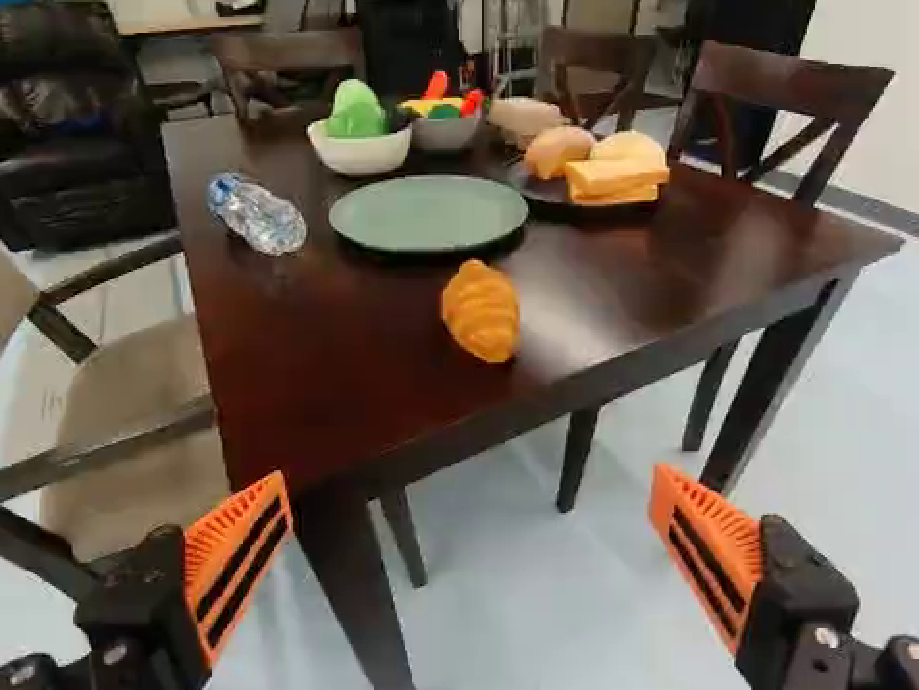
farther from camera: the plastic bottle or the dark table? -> The plastic bottle.
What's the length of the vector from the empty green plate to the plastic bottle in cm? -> 21.2 cm.
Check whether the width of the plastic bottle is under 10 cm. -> Yes.
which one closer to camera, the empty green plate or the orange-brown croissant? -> The orange-brown croissant.
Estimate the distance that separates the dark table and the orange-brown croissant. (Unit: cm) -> 16.0 cm.
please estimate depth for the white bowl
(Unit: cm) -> 69.8 cm.
